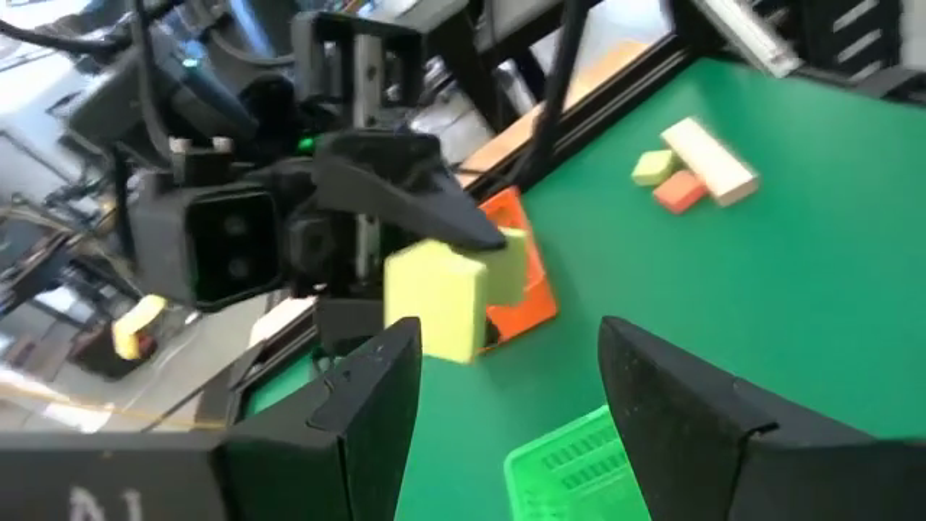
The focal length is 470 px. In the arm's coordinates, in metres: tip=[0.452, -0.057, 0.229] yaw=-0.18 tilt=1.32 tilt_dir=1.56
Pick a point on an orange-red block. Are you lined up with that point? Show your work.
Orange-red block: at (518, 317)
Where the gripper would land if lowered straight down: below the image
Error right in the image ≈ -0.083 m
Error up in the image ≈ 0.214 m
Image right, in the arm's axes = (cos(yaw), sin(yaw)) = (cos(-0.18), sin(-0.18)) = (0.984, -0.179)
Image up, in the arm's axes = (-sin(yaw), cos(yaw)) = (0.179, 0.984)
Move = error right × image right + error up × image up = -0.083 × (0.984, -0.179) + 0.214 × (0.179, 0.984) = (-0.043, 0.225) m
Goal = tip + move = (0.452, -0.057) + (-0.043, 0.225) = (0.409, 0.168) m
Length of the move = √((-0.043)² + 0.225²) = 0.229 m
Lined up (within 0.02 m)? 0.229 ≥ 0.02, so no
